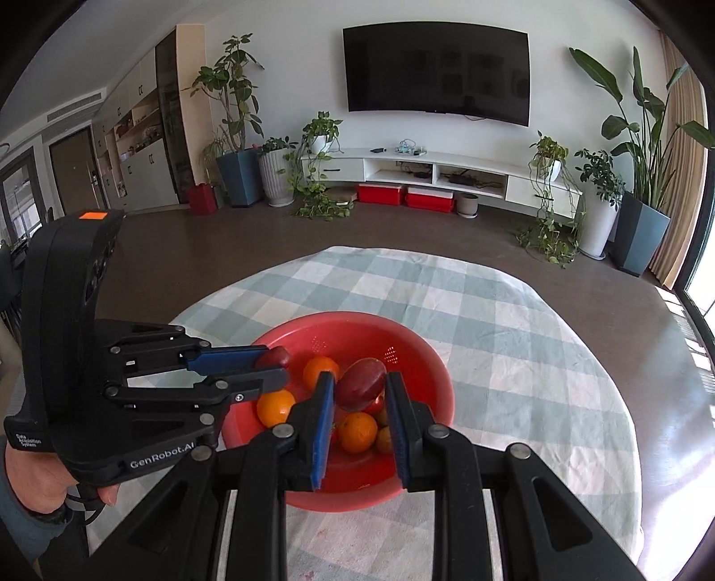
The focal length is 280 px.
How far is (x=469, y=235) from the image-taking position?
5.262 feet

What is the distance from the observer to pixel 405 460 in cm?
7.3

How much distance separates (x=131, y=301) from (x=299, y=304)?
1.692m

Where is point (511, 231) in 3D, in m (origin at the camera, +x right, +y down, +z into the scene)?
(1.068, -0.550, 1.646)

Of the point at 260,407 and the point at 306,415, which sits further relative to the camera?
the point at 260,407

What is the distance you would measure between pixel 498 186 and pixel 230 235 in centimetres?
201.0

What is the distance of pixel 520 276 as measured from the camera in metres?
1.257

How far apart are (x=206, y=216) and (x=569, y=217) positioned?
3.069m

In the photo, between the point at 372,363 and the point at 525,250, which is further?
the point at 525,250

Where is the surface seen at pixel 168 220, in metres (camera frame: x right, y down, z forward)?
(-2.193, -1.044, 2.487)

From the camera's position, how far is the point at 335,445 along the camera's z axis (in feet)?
0.757

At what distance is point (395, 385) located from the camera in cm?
10.9

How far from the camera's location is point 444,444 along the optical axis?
73 mm

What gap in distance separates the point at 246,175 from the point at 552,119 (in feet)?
8.308

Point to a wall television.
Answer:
(436, 74)

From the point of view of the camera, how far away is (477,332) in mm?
333

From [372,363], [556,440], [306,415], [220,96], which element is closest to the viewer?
[306,415]

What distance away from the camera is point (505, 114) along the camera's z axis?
1.331 meters
